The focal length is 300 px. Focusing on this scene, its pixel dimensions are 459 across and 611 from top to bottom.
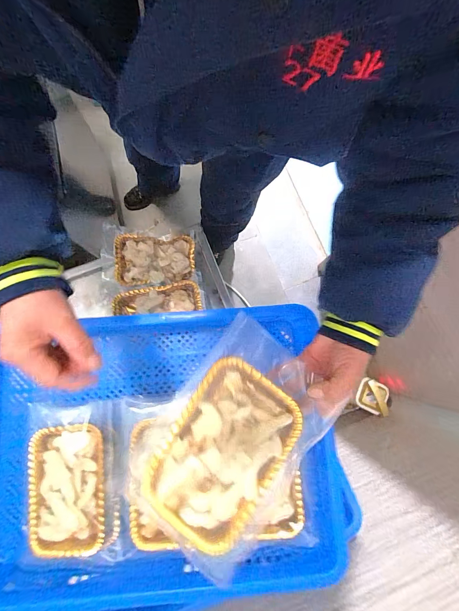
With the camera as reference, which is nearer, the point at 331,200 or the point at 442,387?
the point at 442,387

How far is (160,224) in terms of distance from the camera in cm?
124.1

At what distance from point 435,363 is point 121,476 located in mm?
845

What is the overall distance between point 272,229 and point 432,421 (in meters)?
0.843

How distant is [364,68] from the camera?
0.466 ft

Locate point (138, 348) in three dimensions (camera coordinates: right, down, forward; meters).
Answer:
(-0.173, 0.079, 0.575)

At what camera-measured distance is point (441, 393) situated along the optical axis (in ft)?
2.772

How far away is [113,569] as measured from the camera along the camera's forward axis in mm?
491

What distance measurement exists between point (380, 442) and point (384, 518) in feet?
1.392

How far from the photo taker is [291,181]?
1.269 meters

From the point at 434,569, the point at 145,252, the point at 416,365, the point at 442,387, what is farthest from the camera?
the point at 416,365

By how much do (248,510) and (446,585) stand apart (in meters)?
0.341

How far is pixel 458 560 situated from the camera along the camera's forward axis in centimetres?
45.4

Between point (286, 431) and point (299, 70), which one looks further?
point (286, 431)

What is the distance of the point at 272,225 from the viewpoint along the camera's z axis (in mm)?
1243

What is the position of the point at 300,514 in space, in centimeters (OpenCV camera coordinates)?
(11.3, 33.2, 49.8)

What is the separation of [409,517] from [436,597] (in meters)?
0.141

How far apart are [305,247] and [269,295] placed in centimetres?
26.3

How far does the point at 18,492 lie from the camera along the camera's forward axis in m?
0.524

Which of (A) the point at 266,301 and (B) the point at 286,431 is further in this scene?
(A) the point at 266,301

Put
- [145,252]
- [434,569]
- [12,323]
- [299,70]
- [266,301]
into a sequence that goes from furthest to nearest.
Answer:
[266,301], [145,252], [434,569], [12,323], [299,70]

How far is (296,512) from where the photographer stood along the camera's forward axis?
0.496m

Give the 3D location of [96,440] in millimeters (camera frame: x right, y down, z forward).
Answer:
(-220, 222, 510)
